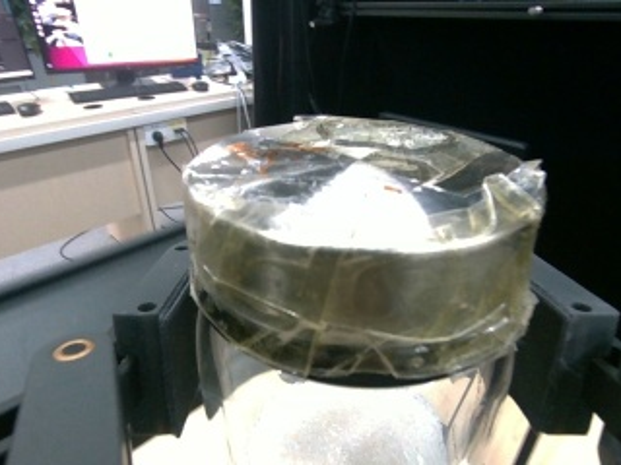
The z-distance from the camera to pixel (425,49) is 1171 millimetres.
Looking at pixel (602,113) and pixel (10,31), the camera sits closer to pixel (602,113).
The estimated depth of pixel (392,210) from the camera is 62 millimetres.
